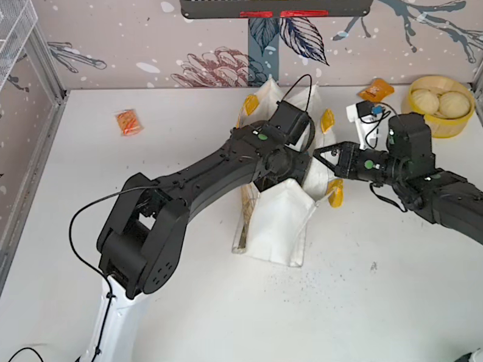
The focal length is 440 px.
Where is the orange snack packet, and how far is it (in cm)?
(128, 123), 113.7 cm
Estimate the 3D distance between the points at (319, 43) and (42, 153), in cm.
79.3
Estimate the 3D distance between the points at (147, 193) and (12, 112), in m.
0.685
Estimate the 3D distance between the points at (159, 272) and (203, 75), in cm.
77.7
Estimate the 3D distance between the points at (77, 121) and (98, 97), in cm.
11.5
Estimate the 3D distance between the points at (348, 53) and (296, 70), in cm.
14.7
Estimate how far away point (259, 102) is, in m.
0.922
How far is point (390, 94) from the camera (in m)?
1.208
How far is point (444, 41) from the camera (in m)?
1.195
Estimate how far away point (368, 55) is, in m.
1.217
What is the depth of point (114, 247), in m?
0.560
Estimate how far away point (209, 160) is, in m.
0.631
